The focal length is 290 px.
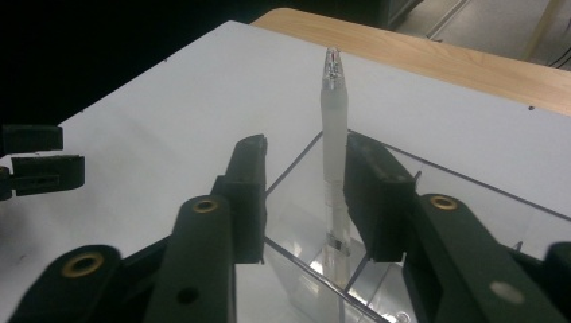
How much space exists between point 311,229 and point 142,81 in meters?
0.305

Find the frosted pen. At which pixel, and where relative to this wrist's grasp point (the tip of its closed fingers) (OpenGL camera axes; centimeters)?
(333, 167), offset (1.2, 0.4, -1.5)

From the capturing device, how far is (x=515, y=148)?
0.230 metres

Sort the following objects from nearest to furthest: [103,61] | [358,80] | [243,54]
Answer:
[358,80], [243,54], [103,61]

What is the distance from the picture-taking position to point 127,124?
323mm

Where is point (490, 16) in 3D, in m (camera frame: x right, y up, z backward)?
(1.151, 0.809, -1.624)

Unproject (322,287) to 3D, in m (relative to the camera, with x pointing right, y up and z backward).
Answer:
(0.012, -0.041, -0.095)

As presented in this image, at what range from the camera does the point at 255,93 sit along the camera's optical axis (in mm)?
326

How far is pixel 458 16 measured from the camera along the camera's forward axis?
5.478 ft

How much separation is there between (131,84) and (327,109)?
0.345 metres

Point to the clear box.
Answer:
(376, 268)

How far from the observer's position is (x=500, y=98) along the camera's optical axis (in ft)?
0.874

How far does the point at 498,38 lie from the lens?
1.484m

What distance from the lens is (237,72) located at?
359 millimetres

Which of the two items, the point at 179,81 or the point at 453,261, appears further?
the point at 179,81

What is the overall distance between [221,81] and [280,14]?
0.211 metres

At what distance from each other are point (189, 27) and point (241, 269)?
0.550 metres

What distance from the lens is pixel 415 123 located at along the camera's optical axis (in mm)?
263

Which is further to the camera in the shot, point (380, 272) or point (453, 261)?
point (380, 272)
